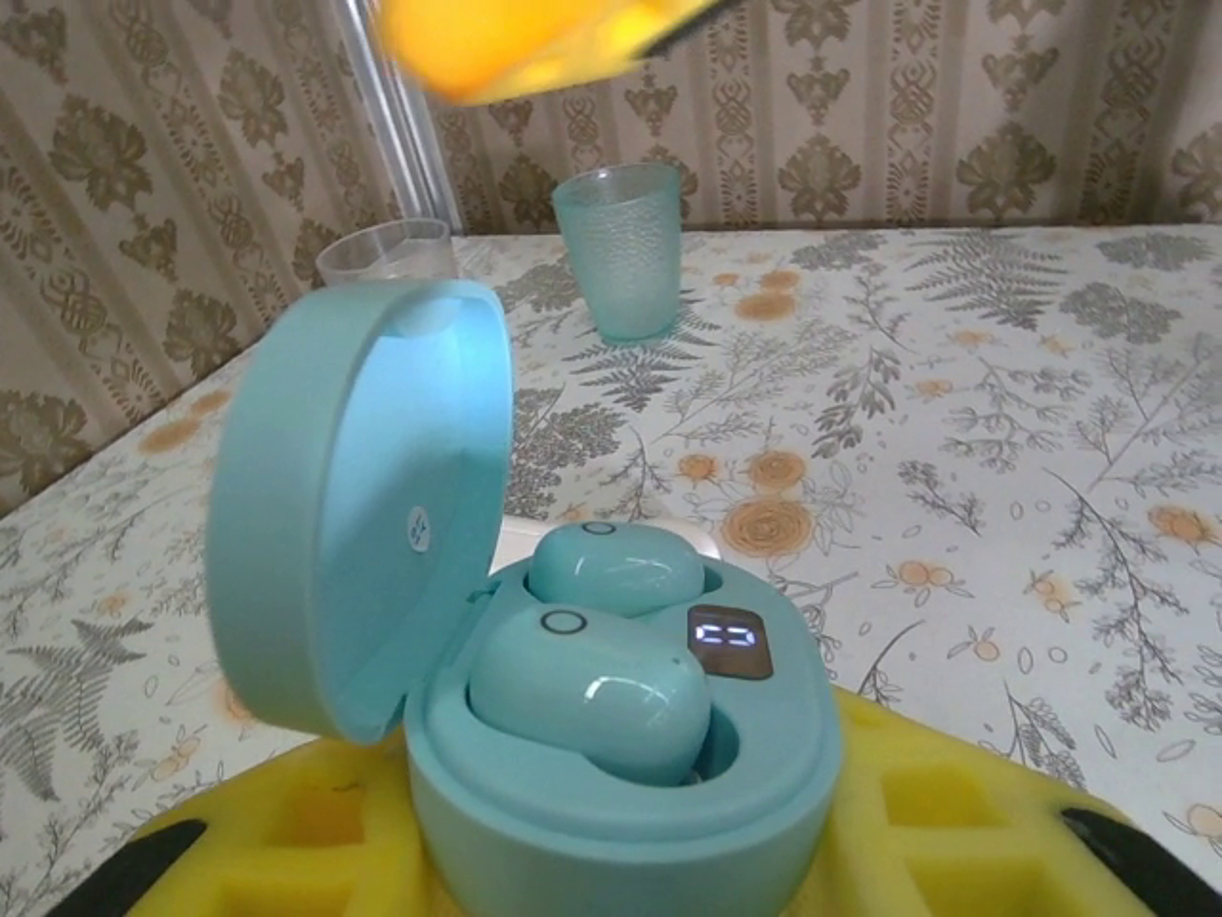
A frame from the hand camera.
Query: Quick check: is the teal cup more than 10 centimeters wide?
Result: No.
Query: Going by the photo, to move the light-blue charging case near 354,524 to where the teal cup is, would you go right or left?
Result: Right.
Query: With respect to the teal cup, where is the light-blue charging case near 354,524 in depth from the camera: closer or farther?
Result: Closer.
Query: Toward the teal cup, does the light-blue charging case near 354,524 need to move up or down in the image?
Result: Up.
